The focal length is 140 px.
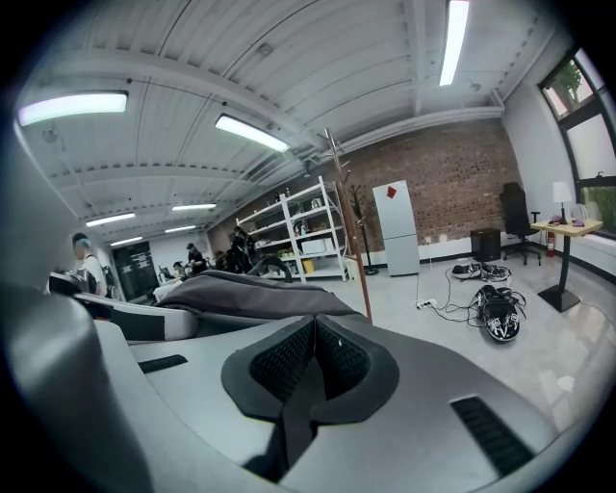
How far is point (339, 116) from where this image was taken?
1922 mm

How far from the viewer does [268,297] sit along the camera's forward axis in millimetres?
161

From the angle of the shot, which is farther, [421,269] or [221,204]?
[221,204]

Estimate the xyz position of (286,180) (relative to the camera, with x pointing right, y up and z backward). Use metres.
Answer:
(-0.727, 1.603, -3.299)

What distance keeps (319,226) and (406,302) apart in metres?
1.889

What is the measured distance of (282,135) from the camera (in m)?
2.099

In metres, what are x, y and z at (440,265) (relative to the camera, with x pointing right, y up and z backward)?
(2.119, -0.317, -2.041)

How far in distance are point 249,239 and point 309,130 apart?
242.9 centimetres

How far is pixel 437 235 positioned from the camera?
2.162 metres

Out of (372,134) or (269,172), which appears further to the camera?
(269,172)

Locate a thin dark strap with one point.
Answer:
(289, 424)

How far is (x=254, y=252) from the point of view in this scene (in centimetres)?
305.7

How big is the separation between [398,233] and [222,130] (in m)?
3.045

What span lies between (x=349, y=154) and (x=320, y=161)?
605 mm

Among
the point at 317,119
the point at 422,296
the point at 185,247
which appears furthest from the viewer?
the point at 185,247

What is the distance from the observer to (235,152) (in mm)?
2187

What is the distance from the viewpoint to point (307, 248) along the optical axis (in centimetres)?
286.1

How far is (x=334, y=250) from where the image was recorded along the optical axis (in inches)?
102.29
